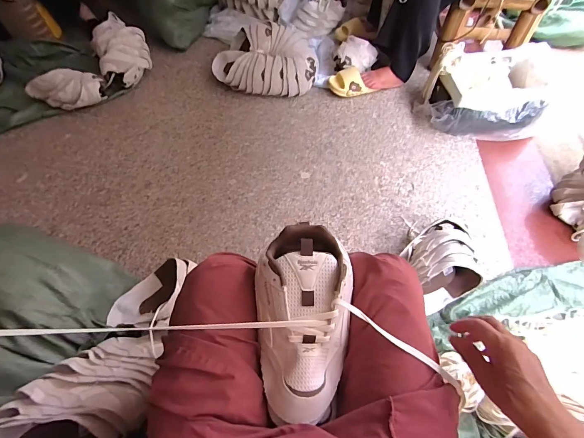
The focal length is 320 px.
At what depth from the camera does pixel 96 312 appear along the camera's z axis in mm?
753

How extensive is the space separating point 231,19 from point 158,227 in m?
1.17

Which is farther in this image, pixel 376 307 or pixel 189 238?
pixel 189 238

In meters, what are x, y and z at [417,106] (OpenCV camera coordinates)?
(0.506, -0.447, 1.285)

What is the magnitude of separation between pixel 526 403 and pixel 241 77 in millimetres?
1334

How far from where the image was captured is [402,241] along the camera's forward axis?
959mm

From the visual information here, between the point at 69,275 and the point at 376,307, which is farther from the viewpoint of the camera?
the point at 69,275

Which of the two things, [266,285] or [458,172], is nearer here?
[266,285]

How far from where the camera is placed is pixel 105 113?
1314 mm

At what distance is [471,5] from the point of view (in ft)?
4.06

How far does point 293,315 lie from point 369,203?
730 mm

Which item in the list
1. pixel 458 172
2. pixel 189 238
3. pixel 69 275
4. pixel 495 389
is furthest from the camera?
pixel 458 172

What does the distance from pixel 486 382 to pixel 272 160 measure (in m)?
0.96

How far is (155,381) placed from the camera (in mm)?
369

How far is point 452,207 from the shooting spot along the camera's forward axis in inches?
40.31

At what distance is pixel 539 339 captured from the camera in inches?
30.28

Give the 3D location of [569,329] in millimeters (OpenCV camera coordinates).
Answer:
(729, 293, 788)

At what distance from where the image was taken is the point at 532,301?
2.712 ft

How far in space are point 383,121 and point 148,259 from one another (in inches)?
38.88

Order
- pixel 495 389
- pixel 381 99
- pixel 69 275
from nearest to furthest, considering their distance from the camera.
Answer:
pixel 495 389, pixel 69 275, pixel 381 99

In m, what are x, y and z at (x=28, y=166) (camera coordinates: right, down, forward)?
(-0.914, -0.178, 1.148)

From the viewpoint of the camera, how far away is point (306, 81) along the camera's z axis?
1.29 meters

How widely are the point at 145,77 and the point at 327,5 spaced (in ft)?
2.94
